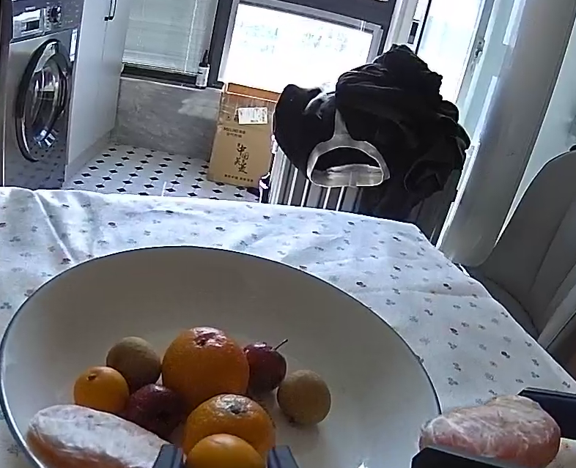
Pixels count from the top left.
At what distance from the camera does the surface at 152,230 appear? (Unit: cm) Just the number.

42.0

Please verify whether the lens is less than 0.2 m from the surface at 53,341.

No

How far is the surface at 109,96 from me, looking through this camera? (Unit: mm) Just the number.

2519

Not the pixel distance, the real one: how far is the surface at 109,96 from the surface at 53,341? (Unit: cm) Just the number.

251.1

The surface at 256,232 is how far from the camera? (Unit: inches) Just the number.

18.1

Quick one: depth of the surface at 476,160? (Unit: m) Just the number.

1.285

